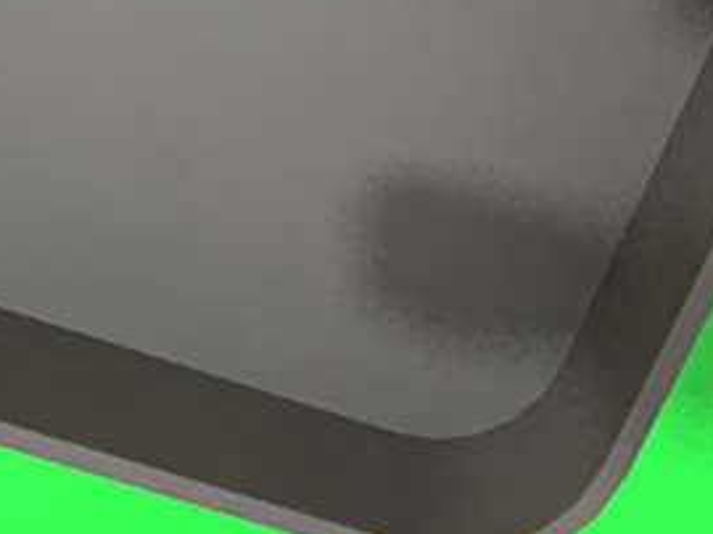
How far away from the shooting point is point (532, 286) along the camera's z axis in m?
0.29

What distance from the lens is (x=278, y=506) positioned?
10.21 inches

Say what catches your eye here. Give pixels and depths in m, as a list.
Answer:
- bin (270, 70): 0.275 m

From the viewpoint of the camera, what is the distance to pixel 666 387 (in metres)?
0.25

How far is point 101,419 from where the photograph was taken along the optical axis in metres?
0.27

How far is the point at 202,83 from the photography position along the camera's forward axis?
0.28 meters

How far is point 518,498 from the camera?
0.28 metres

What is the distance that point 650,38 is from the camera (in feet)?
0.90

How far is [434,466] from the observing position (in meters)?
0.30

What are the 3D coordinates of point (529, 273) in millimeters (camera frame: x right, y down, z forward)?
(42, 2, 294)

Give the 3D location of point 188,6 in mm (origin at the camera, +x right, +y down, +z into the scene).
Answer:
(-37, -58, 270)
